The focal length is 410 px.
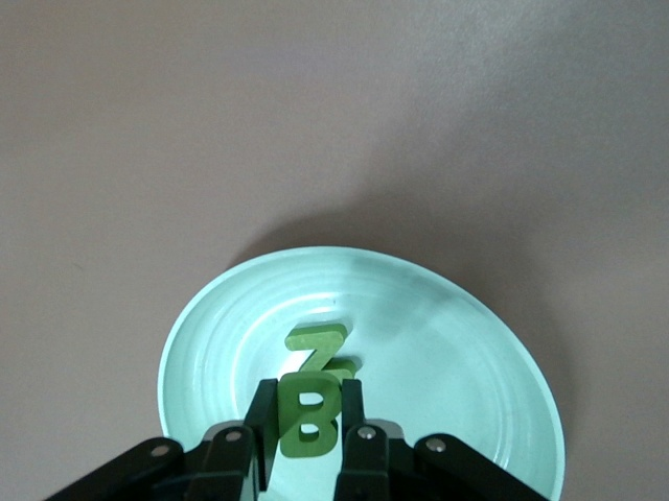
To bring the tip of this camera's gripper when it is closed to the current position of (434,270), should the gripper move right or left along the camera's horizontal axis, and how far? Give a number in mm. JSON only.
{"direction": "right", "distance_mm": 57}

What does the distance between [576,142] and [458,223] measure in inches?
2.22

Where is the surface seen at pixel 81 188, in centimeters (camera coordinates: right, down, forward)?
(-14.3, -3.6, 22.4)

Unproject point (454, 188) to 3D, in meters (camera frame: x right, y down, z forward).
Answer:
(0.052, -0.028, 0.178)

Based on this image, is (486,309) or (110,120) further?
(110,120)

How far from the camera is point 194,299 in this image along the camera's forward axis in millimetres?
192

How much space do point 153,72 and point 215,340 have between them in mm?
140

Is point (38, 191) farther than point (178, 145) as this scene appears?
Yes

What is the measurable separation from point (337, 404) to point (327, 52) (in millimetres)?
146

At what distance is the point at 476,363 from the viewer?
0.610 ft

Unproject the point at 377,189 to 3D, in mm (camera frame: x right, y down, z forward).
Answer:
(19, -29, 186)

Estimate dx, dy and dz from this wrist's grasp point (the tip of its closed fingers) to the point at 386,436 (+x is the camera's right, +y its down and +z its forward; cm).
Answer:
(2.5, -0.7, -4.9)

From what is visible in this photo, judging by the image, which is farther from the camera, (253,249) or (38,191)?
(38,191)

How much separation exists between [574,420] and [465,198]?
12.0 cm

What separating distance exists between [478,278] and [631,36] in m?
0.109

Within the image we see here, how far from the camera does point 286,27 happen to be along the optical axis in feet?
0.580

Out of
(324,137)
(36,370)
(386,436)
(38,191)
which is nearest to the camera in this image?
(386,436)

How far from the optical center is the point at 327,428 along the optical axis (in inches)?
5.93

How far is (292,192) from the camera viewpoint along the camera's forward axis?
0.196 m

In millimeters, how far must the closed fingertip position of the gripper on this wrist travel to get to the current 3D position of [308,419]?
14

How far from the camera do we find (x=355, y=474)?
92 mm

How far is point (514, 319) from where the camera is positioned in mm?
187

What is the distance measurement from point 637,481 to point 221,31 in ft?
0.948

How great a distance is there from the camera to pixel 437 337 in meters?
0.190

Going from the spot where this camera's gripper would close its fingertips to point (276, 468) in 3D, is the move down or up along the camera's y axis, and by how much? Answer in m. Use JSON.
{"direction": "down", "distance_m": 0.067}

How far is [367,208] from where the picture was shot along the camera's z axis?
0.621 feet

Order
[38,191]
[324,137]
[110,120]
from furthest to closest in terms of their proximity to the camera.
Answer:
[38,191], [110,120], [324,137]
